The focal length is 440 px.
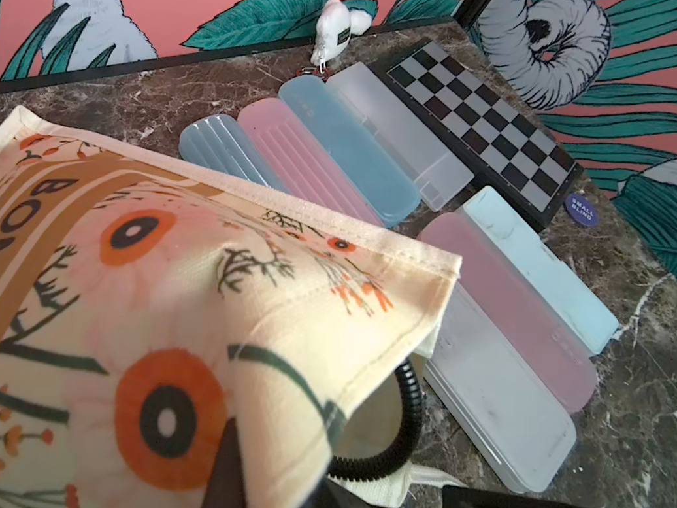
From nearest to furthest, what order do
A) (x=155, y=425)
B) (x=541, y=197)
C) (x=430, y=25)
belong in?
(x=155, y=425), (x=541, y=197), (x=430, y=25)

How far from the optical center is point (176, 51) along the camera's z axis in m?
0.541

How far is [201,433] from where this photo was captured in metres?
0.103

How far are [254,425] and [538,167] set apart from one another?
63.3 centimetres

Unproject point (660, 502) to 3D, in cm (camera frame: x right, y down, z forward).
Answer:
(29.9, 21.7, 52.6)

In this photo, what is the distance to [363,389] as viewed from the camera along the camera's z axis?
0.099 m

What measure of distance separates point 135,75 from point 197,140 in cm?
12.5

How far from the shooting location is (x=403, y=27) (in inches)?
29.28

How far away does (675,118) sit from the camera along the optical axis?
2.238ft

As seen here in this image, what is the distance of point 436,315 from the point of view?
0.133 m

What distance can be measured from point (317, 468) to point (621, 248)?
0.698 m

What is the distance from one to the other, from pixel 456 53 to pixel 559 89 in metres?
0.178

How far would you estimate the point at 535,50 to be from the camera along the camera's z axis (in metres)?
0.782

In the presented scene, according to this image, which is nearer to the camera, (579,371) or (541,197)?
(579,371)

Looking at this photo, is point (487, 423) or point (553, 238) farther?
point (553, 238)

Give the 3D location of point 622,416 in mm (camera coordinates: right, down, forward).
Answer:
(287, 153, 554)

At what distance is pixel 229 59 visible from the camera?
54.9 cm

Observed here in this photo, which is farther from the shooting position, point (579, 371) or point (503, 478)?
point (579, 371)

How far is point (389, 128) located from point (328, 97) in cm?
8.7

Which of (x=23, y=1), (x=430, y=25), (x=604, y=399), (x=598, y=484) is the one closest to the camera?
(x=23, y=1)

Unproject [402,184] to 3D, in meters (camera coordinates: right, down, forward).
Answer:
(0.072, -0.080, 0.546)

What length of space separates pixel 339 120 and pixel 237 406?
500 millimetres

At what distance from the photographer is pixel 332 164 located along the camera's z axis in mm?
519
